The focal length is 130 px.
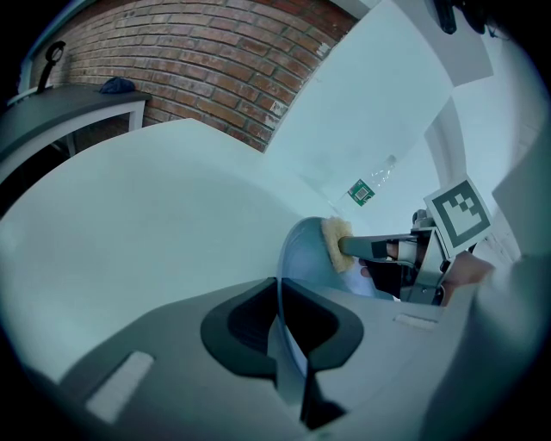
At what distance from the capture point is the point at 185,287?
0.084 m

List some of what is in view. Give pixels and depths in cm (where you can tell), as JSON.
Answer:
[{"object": "brick wall", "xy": [199, 61]}, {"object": "sponge", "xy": [333, 243], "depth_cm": 18.3}]

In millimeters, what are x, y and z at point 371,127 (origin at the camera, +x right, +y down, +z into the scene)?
(285, -273, 294)

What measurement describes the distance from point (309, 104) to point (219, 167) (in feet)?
0.965

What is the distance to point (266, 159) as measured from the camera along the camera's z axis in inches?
13.96

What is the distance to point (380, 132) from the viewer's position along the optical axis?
29.7cm

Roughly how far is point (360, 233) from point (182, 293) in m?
0.474

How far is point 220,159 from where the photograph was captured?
0.751ft

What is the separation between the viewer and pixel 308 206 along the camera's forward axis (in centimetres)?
30.1

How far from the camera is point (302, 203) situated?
29.2 cm

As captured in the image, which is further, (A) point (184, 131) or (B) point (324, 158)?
(B) point (324, 158)

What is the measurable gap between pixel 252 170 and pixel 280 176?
84mm

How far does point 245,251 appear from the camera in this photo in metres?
0.139

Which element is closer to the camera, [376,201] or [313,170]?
[313,170]

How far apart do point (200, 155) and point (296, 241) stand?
22.2 cm

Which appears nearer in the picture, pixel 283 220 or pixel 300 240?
pixel 300 240

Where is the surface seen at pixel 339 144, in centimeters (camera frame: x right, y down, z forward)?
(19.0, -22.5, 34.2)

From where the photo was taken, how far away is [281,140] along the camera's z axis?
349mm
